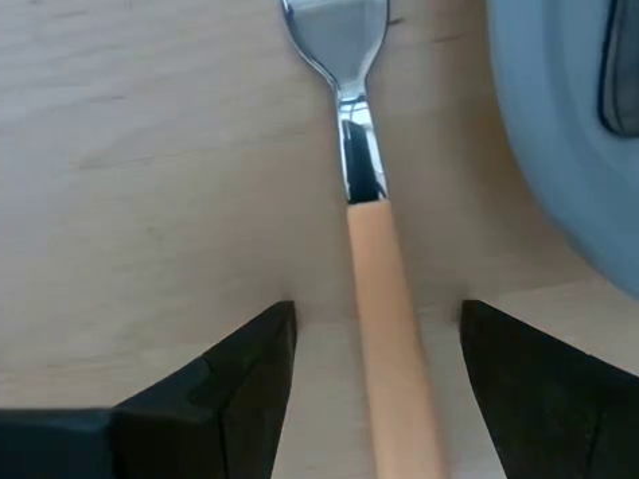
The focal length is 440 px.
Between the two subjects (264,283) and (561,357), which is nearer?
(561,357)

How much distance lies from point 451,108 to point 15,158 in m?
0.08

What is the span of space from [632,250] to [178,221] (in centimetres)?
8.4

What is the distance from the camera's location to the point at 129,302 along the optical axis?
0.304 feet

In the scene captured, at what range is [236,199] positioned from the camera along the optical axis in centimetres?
8.6

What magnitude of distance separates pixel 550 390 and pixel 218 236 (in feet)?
0.21

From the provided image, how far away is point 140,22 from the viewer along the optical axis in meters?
0.08

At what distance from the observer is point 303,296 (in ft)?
0.30

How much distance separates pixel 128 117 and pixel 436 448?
9.7 cm

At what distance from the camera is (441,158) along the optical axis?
0.287 feet

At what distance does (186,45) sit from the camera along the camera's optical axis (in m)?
0.08

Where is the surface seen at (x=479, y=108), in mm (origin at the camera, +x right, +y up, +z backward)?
(32, 26, -85)

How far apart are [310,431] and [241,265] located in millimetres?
44

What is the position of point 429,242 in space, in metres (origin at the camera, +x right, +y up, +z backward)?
(0.023, -0.001, -0.092)

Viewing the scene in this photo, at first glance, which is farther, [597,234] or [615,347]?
[615,347]

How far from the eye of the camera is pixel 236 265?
0.09 metres

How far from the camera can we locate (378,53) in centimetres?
8.3

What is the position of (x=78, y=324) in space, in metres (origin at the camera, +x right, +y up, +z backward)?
(-0.052, -0.018, -0.094)

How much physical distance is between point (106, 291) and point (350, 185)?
0.181 feet

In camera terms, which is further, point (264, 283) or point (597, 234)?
point (264, 283)

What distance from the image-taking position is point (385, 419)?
97 millimetres
